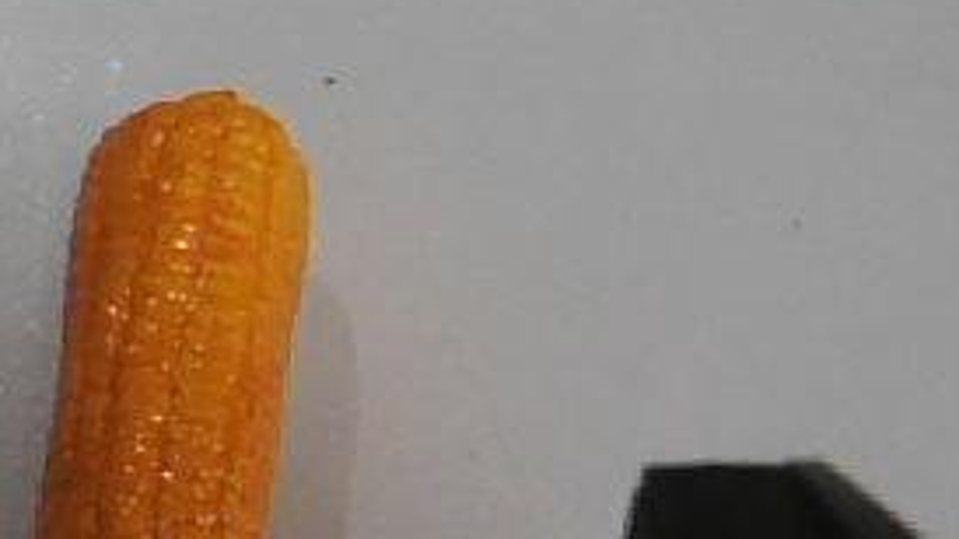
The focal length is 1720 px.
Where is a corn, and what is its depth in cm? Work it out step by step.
Location: (190, 236)
Edges: (46, 468), (272, 498)
Size in pixels = sqrt((272 - 46)^2 + (498 - 468)^2) = 228 px
Real size ≈ 3.9 cm
Distance from the camera = focal length * real size / size in pixels = 1720 * 3.9 / 228 = 29.4 cm
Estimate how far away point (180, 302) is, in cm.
29.9
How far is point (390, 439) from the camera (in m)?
0.33
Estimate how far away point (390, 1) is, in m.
0.38
